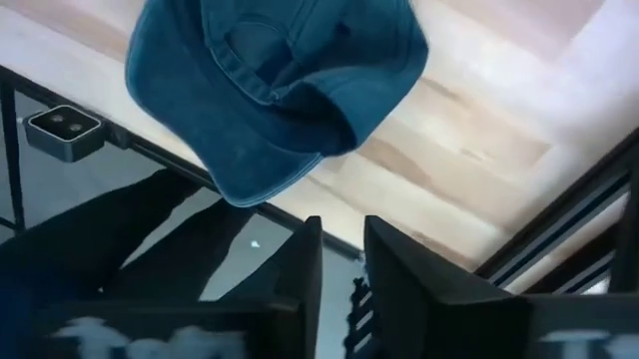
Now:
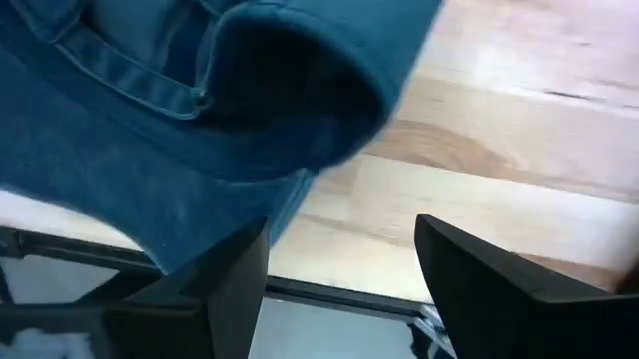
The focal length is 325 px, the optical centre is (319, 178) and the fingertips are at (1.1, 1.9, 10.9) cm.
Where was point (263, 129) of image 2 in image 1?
[302, 124]
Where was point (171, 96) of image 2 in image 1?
[257, 88]
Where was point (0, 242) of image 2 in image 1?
[117, 136]
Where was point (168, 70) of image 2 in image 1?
[259, 72]
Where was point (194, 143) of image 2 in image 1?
[260, 117]
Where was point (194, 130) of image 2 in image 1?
[262, 110]
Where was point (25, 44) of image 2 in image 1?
[196, 44]
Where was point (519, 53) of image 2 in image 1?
[449, 125]
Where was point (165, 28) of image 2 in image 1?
[265, 52]
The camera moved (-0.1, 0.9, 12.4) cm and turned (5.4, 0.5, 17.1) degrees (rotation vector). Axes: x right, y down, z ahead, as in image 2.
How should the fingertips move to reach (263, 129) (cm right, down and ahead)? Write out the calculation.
Match in image 1: (302, 124)
Lens distortion: small
Corrected for the turn = (302, 124) rotated by (-5.4, -0.5, -17.1) degrees = (289, 162)
Shift in y = 162 - 129 = 33 px
Pixels from centre = 162 - 178 = -16 px
Depth = (focal length * move down - pixels from centre * move ahead) / shift = (325 * 0.9 - (-16) * 12.4) / 33 = (292.5 - (-198.4)) / 33 = 490.9 / 33 = 14.9 cm
Right of the camera = (x - centre x) * depth / focal length = (263 - 319) * 14.9 / 325 = -2.6 cm
Down from the camera = (y - centre y) * depth / focal length = (129 - 178) * 14.9 / 325 = -2.2 cm
Offset = (right, down, depth) - fingertips = (-2.6, -2.2, 14.9) - (1.1, 1.9, 10.9) = (-3.7, -4.1, 4.0) cm
Between the fingers? no
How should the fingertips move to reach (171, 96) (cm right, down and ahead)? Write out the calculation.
Match in image 1: (257, 88)
Lens distortion: small
Corrected for the turn = (257, 88) rotated by (-5.4, -0.5, -17.1) degrees = (236, 142)
Shift in x = 236 - 171 = 65 px
Pixels from centre = 236 - 319 = -83 px
Depth = (focal length * move right - pixels from centre * move ahead) / shift = (325 * (-0.1) - (-83) * 12.4) / 65 = (-32.5 - (-1029.2)) / 65 = 996.7 / 65 = 15.3 cm
Right of the camera = (x - centre x) * depth / focal length = (171 - 319) * 15.3 / 325 = -7.0 cm
Down from the camera = (y - centre y) * depth / focal length = (96 - 178) * 15.3 / 325 = -3.9 cm
Offset = (right, down, depth) - fingertips = (-7.0, -3.9, 15.3) - (1.1, 1.9, 10.9) = (-8.1, -5.8, 4.4) cm
Between the fingers? no
